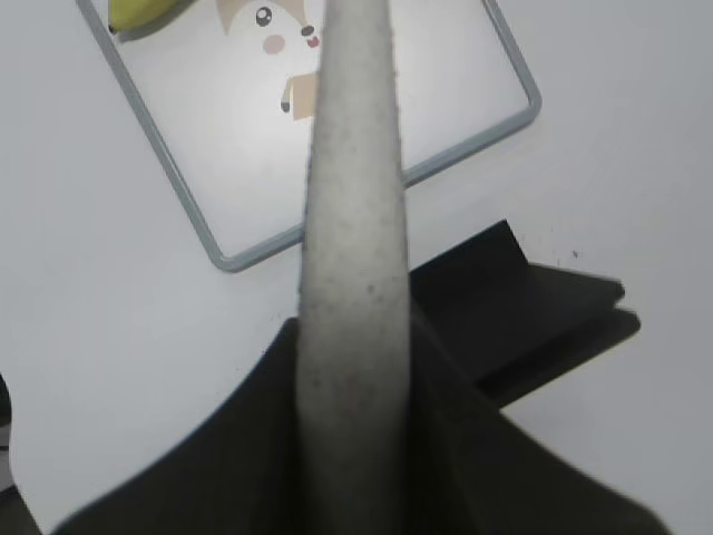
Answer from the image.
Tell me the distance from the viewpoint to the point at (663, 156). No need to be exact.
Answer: The camera is 0.34 m from the point at (663, 156).
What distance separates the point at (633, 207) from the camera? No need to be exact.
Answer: The camera is 0.35 m from the point at (633, 207).
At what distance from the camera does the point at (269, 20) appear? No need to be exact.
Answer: The point at (269, 20) sits about 0.33 m away.
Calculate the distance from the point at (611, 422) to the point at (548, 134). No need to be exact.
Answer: Around 0.19 m, point to point.
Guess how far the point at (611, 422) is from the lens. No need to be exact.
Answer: Roughly 0.35 m.
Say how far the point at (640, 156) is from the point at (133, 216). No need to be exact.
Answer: roughly 0.32 m
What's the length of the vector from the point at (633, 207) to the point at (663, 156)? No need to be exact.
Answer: Best guess: 0.04 m.
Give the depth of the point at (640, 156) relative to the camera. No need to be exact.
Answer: Somewhere near 0.34 m.
